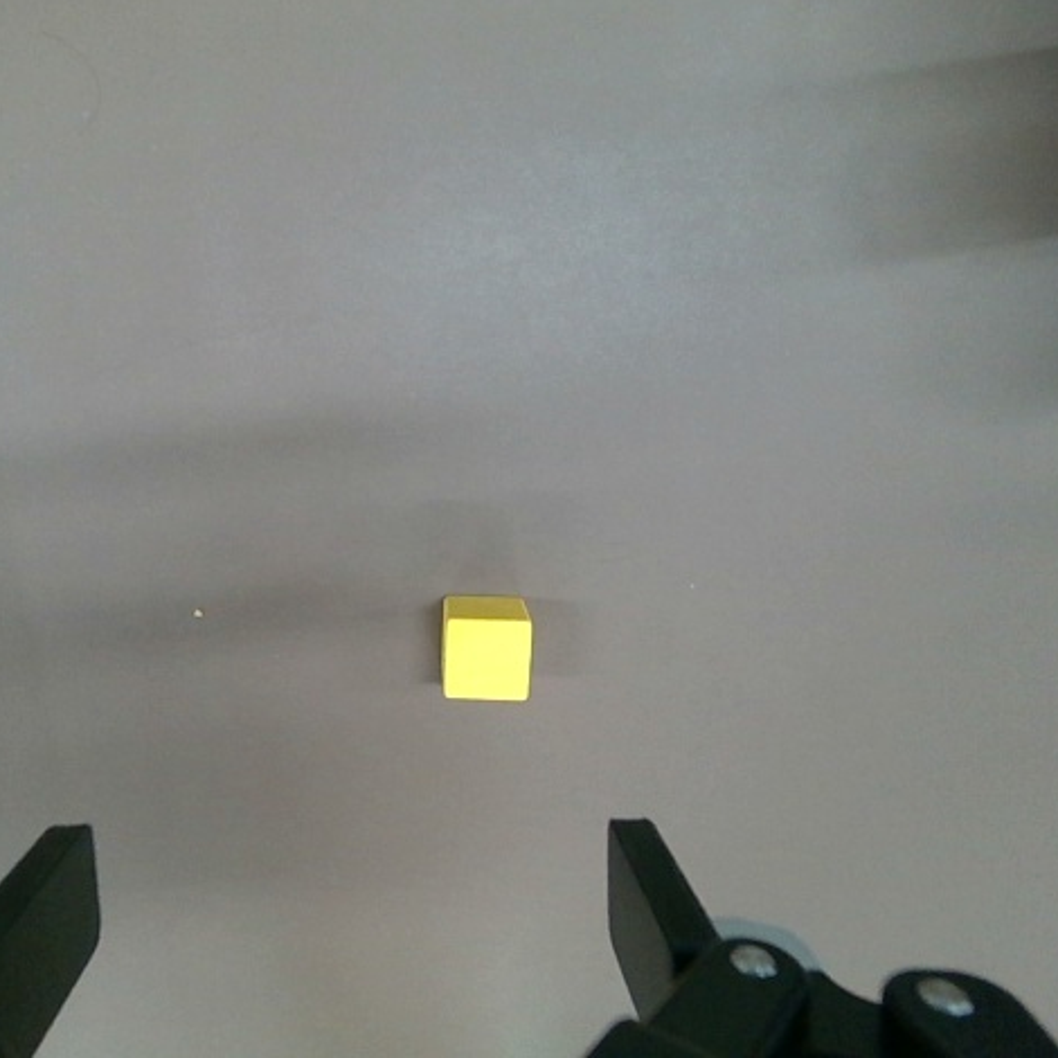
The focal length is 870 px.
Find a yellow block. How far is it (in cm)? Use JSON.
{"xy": [487, 629], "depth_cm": 50.9}
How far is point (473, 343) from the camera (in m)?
0.517
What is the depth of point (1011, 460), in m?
0.525
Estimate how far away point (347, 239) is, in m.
0.506
